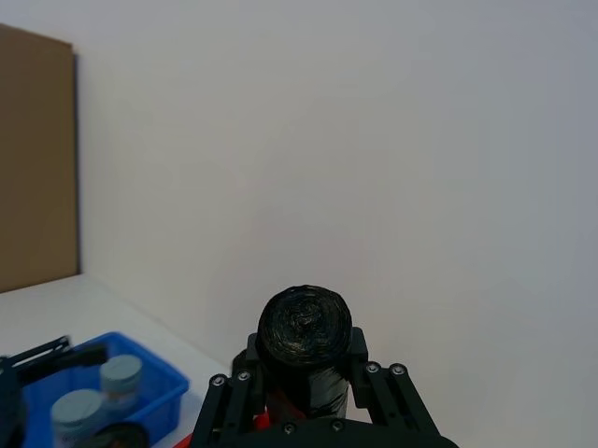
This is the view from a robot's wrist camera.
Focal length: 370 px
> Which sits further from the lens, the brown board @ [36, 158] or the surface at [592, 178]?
The brown board @ [36, 158]
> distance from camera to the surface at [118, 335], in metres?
0.561 m
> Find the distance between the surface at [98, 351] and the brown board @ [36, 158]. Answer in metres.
0.650 m
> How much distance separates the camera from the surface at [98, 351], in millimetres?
282 mm
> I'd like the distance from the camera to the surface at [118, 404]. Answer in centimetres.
47.0 cm
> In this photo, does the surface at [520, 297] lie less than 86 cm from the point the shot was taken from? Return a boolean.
True
